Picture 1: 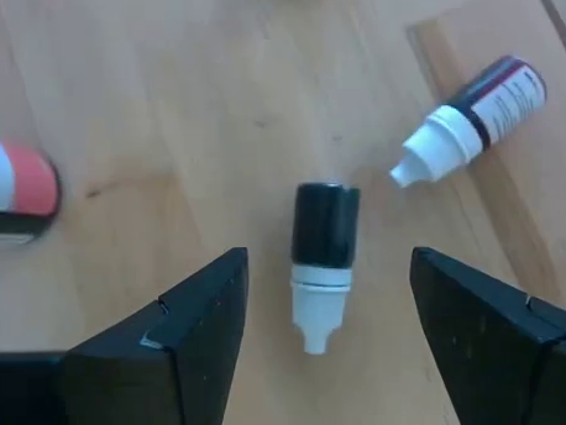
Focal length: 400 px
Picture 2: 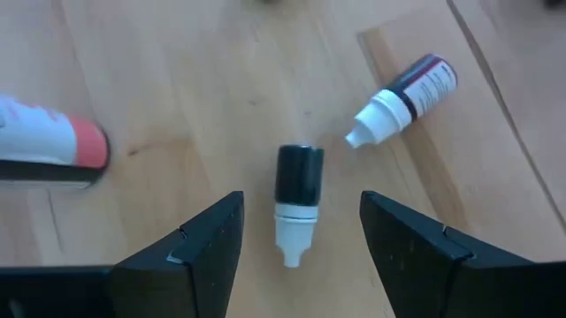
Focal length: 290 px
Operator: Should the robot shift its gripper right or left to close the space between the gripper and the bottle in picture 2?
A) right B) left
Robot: A
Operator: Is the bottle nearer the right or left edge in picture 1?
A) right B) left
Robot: A
